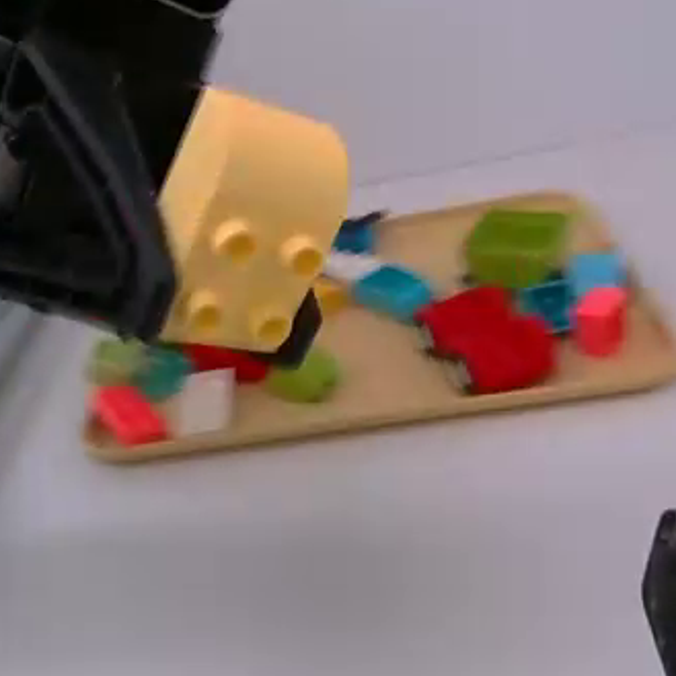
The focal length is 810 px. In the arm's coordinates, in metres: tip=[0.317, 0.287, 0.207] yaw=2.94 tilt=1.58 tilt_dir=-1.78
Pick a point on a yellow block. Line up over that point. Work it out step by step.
Yellow block: pixel (261, 181)
Where the gripper would land: below the image
Offset right in the image: about 0.006 m
Offset up in the image: about 0.077 m
Image right, in the arm's axes = (cos(yaw), sin(yaw)) = (cos(2.94), sin(2.94)) = (-0.980, 0.200)
Image up, in the arm's axes = (-sin(yaw), cos(yaw)) = (-0.200, -0.980)
Move = offset right * image right + offset up * image up = 0.006 * (-0.980, 0.200) + 0.077 * (-0.200, -0.980) = (-0.021, -0.074) m
New position = tip + move = (0.317, 0.287) + (-0.021, -0.074) = (0.296, 0.213) m
Distance to move = sqrt((-0.021)^2 + (-0.074)^2) = 0.077 m
Lined up already (within 0.02 m)? 0.077 >= 0.02, so no
